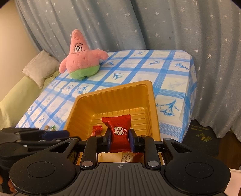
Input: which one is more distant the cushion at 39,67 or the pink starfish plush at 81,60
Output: the cushion
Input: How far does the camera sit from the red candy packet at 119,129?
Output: 13.7 cm
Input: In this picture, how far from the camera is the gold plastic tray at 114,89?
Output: 28.5 cm
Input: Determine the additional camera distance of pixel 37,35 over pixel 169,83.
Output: 65.9 cm
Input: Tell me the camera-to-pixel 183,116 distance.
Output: 24.4 cm
